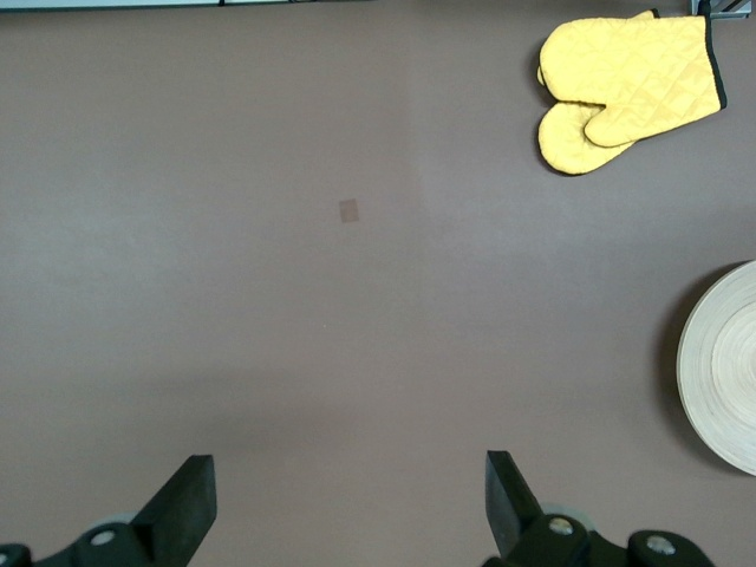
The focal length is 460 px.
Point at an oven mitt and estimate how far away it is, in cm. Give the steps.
Position in the image: (650, 70)
Edge pixels: (552, 92), (713, 58)
Apparent size = sqrt((713 - 552)**2 + (92 - 58)**2) = 165 px
Real size ~ 21.7 cm
Depth = focal length * real size / apparent size = 460 * 21.7 / 165 = 60.5 cm
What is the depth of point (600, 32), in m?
0.58
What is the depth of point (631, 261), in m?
0.62
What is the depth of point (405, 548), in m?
0.62
